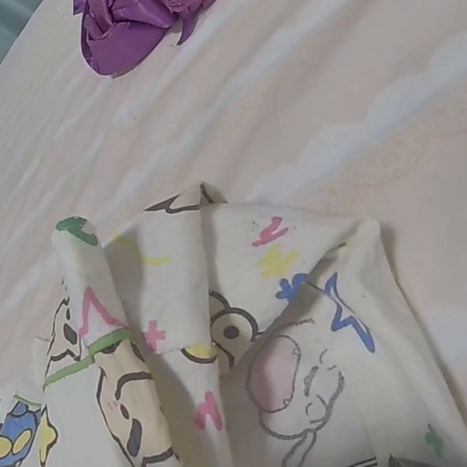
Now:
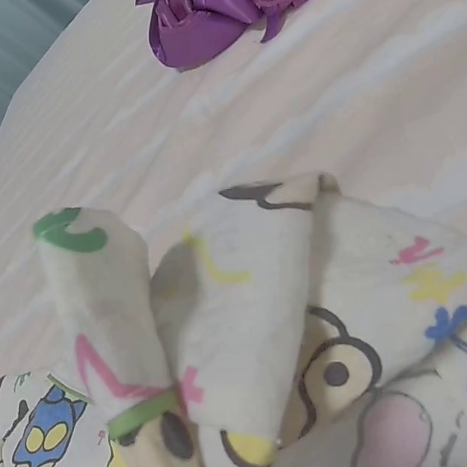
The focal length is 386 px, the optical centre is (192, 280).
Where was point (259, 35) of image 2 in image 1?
[176, 37]
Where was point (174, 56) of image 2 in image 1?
[105, 65]
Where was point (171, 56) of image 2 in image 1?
[102, 65]
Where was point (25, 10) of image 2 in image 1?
out of view
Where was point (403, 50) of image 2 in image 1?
[285, 42]
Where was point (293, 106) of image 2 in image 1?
[199, 104]
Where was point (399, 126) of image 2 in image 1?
[278, 113]
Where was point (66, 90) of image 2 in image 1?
[20, 101]
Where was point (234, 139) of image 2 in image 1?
[155, 138]
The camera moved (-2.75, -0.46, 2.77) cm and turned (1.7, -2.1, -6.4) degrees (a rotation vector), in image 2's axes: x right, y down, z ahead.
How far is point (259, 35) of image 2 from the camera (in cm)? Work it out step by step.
Match in image 1: (176, 37)
Lens distortion: too large to triangulate
Depth ≈ 22.8 cm
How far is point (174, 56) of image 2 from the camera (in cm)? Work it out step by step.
Match in image 1: (105, 65)
Lens distortion: too large to triangulate
Depth ≈ 26.4 cm
